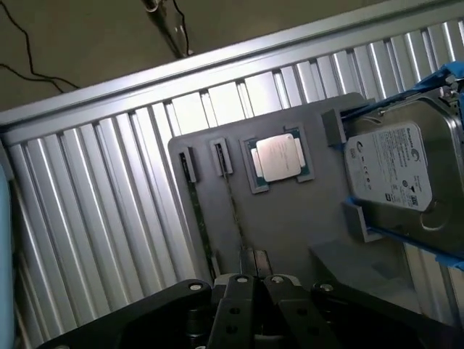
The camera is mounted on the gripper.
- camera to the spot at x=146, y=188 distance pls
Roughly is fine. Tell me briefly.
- That's 30 centimeters.
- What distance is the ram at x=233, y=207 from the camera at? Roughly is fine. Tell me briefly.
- The depth is 30 centimeters.
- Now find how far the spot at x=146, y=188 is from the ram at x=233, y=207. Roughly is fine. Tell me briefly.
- Roughly 9 centimeters in a straight line.
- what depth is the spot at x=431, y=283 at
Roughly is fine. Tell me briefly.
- Around 30 centimeters.
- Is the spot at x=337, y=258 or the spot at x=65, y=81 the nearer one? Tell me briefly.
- The spot at x=337, y=258 is closer.
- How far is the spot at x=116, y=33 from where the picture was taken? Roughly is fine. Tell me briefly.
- Roughly 108 centimeters from the viewpoint.
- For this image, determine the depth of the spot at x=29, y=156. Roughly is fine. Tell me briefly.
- About 30 centimeters from the camera.
